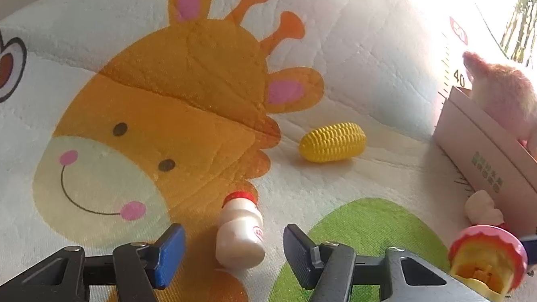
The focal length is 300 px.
- Assuming they are the same real size, which would fill more of this camera's frame, the small white yogurt bottle at 240,235 or the yellow toy corn?
= the small white yogurt bottle
- Would pushing the small white yogurt bottle at 240,235 toward the yellow toy corn send it rightward in this image?
= yes
- If the wrist camera were rolled a full turn about its viewing axis before the shot, which side of the small white yogurt bottle at 240,235 would the yellow toy corn appear on, left or right?
= right
- Would `dist(the small white yogurt bottle at 240,235) > dist(the yellow toy corn)` evaluate to true, with dist measured from the camera?
= no
- Was the camera aimed too far left to have the cardboard box at 489,154 centred?
= yes
